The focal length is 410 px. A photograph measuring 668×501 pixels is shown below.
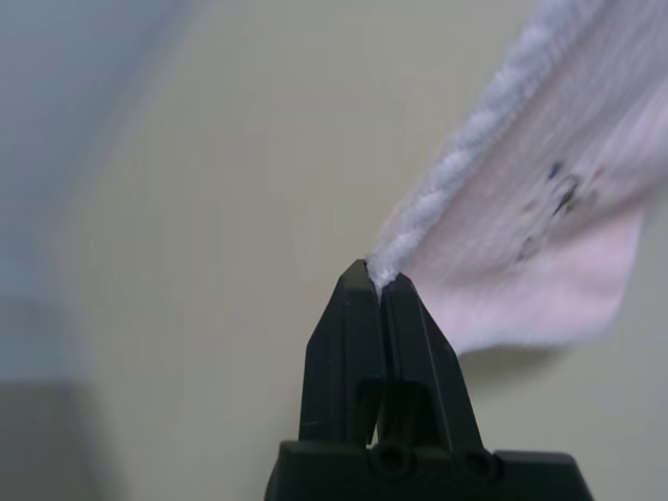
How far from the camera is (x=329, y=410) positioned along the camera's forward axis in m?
0.07

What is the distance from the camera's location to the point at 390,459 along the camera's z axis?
0.200 feet

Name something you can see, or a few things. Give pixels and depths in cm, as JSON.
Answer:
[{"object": "white edging", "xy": [380, 269], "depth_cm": 11.3}]

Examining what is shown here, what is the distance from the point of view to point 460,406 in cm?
7.7

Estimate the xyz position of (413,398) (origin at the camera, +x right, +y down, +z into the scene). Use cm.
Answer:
(1.6, 2.9, 8.3)

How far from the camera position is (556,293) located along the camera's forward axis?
19.4 centimetres

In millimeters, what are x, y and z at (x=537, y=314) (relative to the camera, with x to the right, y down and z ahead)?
(96, 29, 193)

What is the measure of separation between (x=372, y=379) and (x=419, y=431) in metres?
0.01

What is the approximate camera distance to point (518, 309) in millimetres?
192

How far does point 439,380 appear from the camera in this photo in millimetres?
82

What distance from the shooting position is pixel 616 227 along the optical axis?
19.2cm

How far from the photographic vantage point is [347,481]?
5.6 cm

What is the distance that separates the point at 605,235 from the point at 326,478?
0.19 metres
